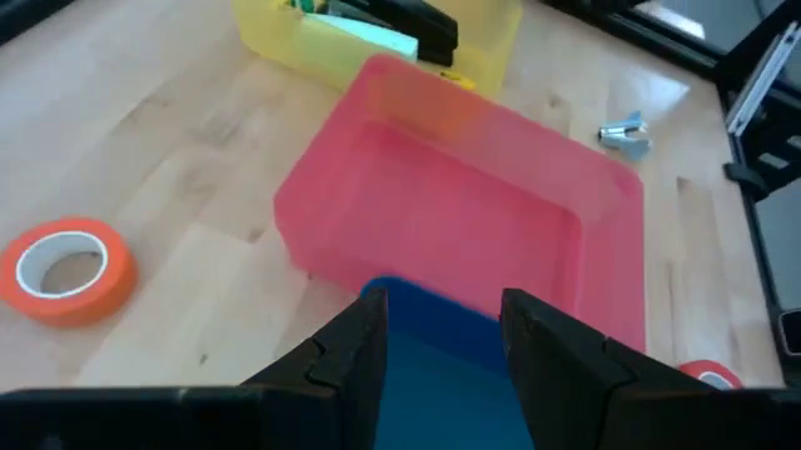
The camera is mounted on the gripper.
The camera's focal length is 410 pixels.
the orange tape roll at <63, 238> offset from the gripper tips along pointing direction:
0.128 meters
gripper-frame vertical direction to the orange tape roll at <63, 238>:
down
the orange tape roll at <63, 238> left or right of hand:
left
